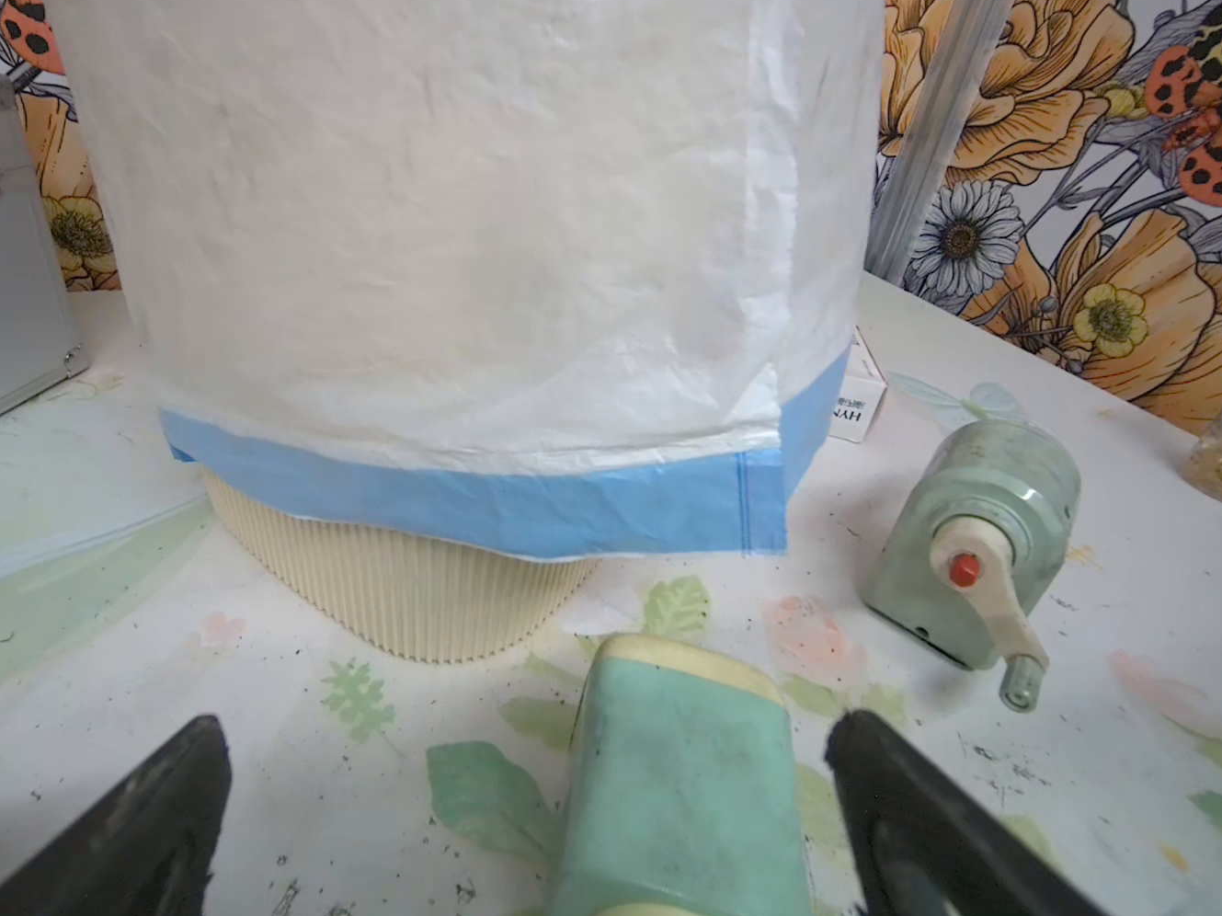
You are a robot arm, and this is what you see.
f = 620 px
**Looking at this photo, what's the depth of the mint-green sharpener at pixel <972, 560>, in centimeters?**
24.0 centimeters

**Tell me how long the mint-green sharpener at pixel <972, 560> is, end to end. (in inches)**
4.0 inches

